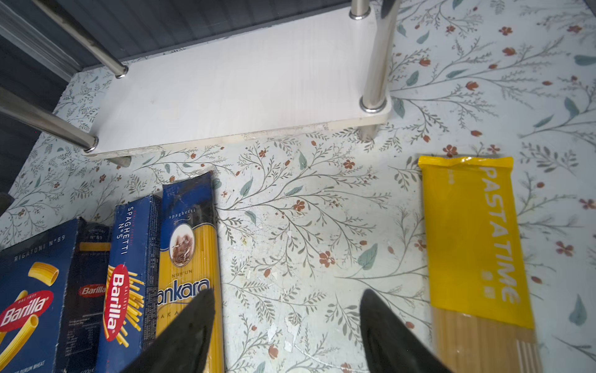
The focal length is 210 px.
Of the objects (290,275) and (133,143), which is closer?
(290,275)

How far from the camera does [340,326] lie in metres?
0.233

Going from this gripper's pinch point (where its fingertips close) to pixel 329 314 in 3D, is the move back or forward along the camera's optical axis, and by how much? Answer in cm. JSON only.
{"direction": "forward", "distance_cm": 14.6}

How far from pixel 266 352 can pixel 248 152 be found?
260 mm

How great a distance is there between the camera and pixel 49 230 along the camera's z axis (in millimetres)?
305

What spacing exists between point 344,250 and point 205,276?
0.182m

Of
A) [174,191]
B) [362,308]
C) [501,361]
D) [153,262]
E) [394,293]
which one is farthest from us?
[174,191]

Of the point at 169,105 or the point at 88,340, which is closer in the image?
the point at 88,340

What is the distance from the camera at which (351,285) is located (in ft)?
0.804

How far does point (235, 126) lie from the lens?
0.961 ft

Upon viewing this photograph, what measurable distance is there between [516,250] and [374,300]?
8.64 inches

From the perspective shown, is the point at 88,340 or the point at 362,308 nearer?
the point at 362,308

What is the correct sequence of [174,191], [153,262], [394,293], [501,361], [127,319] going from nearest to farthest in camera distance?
[501,361]
[394,293]
[127,319]
[153,262]
[174,191]

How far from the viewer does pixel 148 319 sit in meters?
0.265

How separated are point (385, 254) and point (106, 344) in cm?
34.7

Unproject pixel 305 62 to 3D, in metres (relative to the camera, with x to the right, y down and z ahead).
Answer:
(0.026, -0.161, 0.303)

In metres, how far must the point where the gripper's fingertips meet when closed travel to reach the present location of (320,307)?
0.179

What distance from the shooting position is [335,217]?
0.278 metres

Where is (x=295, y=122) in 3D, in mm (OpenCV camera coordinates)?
(11, -72, 270)

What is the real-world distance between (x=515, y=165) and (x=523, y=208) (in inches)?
1.95

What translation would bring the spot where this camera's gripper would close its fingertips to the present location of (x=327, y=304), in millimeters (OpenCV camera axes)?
(49, 84, 150)

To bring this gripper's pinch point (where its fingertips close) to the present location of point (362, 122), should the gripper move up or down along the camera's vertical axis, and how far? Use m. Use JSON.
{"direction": "up", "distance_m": 0.118}

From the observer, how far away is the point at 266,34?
1.142 feet

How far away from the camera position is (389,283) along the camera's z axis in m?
0.236

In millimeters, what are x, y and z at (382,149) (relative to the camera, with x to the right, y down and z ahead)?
(135, -43, 295)

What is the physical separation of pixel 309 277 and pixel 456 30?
42.5cm

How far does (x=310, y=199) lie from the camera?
0.970ft
